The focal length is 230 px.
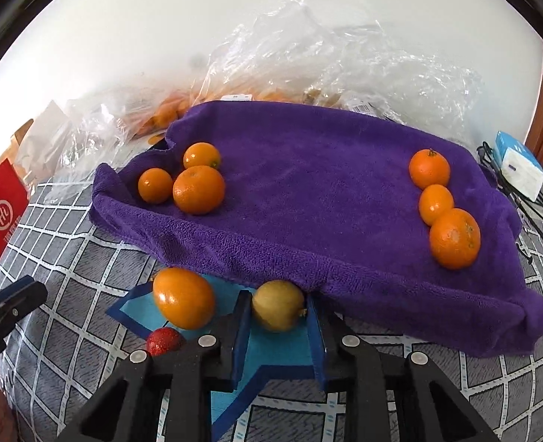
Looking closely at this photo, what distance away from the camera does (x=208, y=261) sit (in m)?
0.125

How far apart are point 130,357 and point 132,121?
0.300 metres

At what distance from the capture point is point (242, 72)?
0.299 m

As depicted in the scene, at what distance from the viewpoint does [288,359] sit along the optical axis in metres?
0.102

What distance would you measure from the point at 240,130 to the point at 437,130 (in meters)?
0.286

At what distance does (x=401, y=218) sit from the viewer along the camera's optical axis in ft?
0.518

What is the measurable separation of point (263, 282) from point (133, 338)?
0.291ft

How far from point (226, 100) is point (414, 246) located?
0.298 meters

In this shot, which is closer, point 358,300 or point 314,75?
point 358,300

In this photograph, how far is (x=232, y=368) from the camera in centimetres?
6.5

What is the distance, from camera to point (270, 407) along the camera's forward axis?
0.084 metres

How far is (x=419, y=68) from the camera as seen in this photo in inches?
8.46

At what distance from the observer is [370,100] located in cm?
24.3

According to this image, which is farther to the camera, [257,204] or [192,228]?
[257,204]

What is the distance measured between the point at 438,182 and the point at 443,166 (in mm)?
17

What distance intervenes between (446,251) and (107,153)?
372 mm

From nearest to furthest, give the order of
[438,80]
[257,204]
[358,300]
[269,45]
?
1. [358,300]
2. [257,204]
3. [438,80]
4. [269,45]

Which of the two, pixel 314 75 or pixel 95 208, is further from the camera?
pixel 314 75

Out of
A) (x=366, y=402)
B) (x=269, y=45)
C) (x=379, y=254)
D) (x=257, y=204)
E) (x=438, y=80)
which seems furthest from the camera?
(x=269, y=45)

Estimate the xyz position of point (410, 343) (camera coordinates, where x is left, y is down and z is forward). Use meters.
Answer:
(-0.079, 0.067, 0.098)

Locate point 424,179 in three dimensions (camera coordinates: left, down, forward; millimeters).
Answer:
(-135, -39, 169)

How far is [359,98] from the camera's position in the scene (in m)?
0.247

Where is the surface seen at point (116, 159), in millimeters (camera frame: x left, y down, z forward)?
(204, -85, 246)
